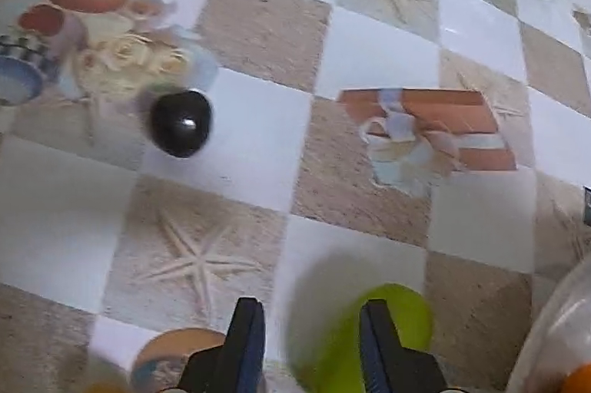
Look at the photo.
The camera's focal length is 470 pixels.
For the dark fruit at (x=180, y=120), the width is 26 millimeters.
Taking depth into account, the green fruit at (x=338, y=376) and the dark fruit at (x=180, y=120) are 114 millimeters apart.
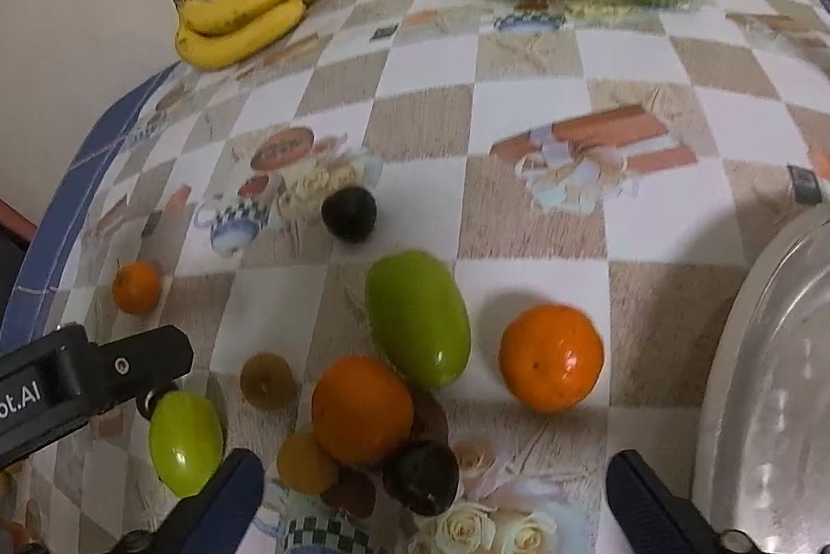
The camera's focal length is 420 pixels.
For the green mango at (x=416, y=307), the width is 35 millimeters.
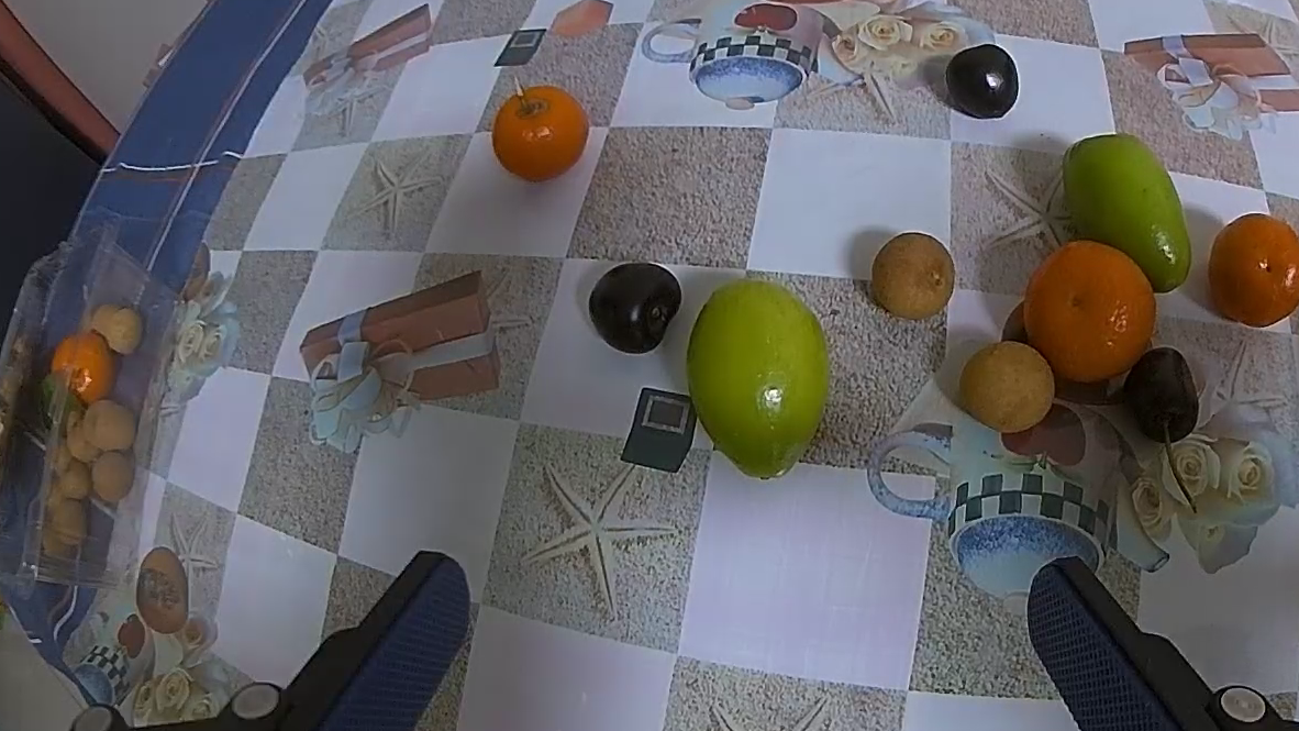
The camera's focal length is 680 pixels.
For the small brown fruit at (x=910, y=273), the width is 24 millimeters.
